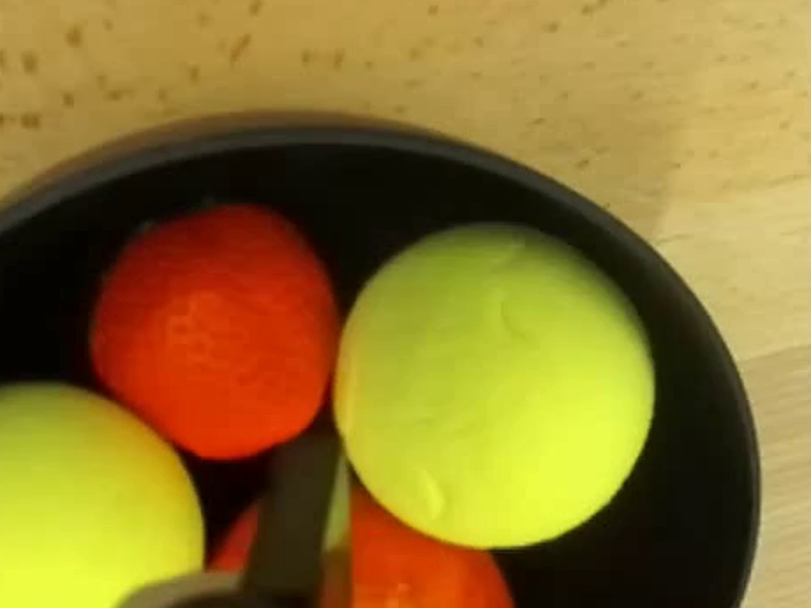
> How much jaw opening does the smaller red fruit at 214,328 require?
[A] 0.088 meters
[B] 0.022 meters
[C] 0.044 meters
C
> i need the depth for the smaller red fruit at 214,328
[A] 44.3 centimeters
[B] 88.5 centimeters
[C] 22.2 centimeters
C
